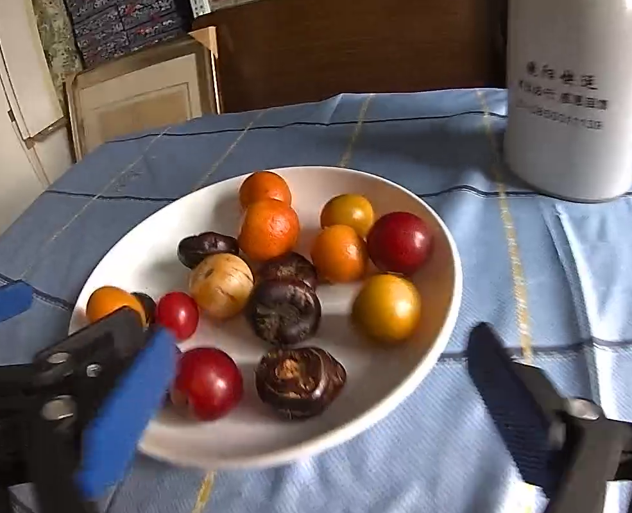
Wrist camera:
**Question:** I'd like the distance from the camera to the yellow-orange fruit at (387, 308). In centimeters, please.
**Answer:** 20

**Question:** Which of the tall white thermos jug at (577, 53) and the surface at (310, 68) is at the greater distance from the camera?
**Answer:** surface at (310, 68)

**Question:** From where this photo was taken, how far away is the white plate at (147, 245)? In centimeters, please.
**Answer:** 31

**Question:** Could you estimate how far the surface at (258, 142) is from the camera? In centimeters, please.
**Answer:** 48

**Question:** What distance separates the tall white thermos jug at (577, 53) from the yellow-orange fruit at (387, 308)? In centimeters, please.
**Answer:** 24

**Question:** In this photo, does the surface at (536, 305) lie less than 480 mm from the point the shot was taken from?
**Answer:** Yes.

